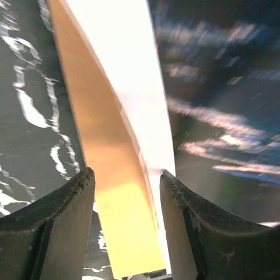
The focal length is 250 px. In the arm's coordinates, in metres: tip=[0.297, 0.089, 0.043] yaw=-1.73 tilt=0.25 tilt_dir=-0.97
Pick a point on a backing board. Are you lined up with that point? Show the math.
Backing board: pixel (121, 222)
Going straight down, the gripper lands at: (120, 148)
Gap right in the picture ≈ -0.002 m
Gap up in the picture ≈ -0.073 m
Picture right, in the arm's axes = (cos(yaw), sin(yaw)) = (cos(-1.73), sin(-1.73)) = (-0.159, -0.987)
Picture up, in the arm's axes = (-sin(yaw), cos(yaw)) = (0.987, -0.159)
Move = gap right × picture right + gap up × picture up = -0.002 × (-0.159, -0.987) + (-0.073) × (0.987, -0.159) = (-0.072, 0.014) m
Goal = tip + move = (0.297, 0.089) + (-0.072, 0.014) = (0.225, 0.103) m
Distance to move = √((-0.072)² + 0.014²) = 0.073 m
Lined up (within 0.02 m)? 0.073 ≥ 0.02, so no
